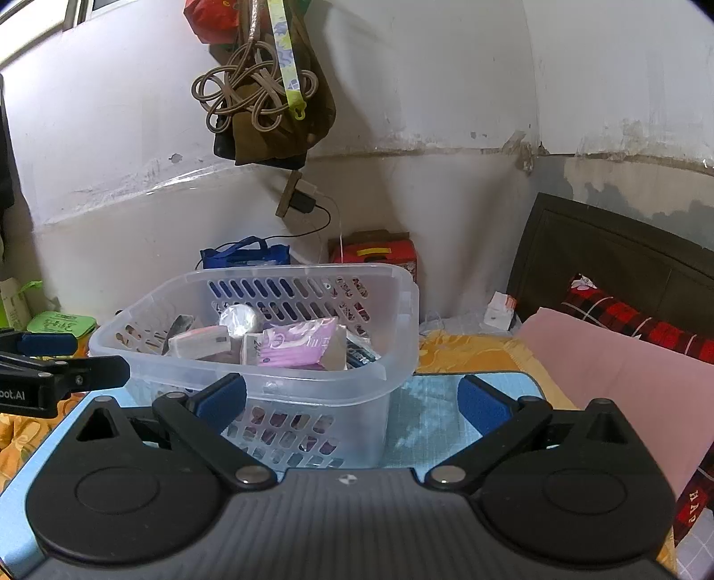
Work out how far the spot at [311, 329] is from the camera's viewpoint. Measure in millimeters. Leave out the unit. 240
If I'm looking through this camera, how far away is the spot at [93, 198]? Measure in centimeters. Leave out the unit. 76.0
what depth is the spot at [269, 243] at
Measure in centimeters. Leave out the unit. 94.8
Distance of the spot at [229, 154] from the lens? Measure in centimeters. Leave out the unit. 66.1
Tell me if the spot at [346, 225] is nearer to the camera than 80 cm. No.
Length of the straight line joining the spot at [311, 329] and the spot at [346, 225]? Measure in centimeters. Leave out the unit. 77.7
